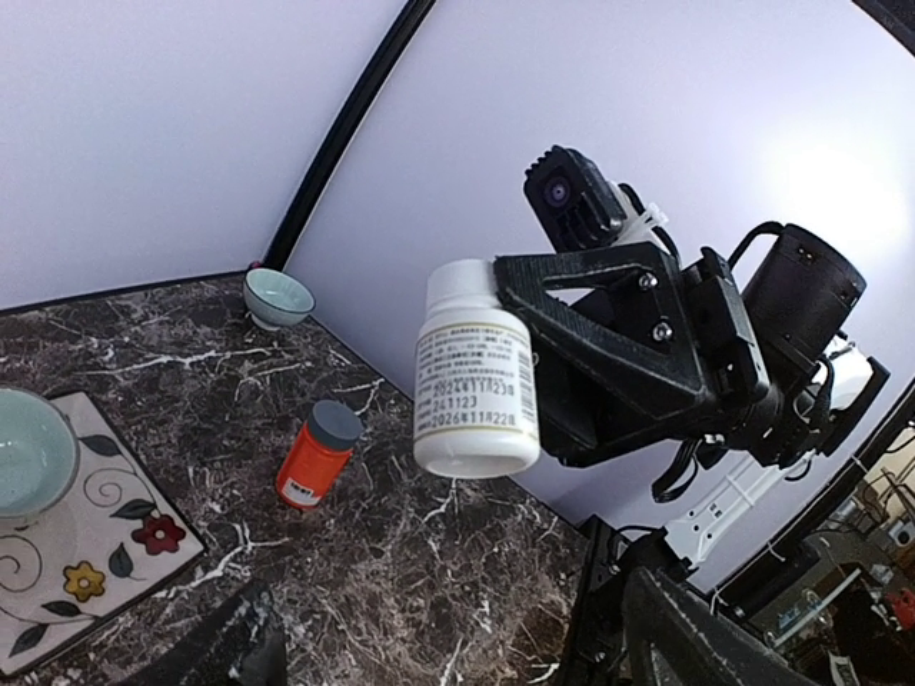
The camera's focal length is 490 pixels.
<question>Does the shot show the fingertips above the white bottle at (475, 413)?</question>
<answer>No.</answer>
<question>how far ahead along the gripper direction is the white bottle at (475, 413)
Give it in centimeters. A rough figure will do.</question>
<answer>~4 centimeters.</answer>
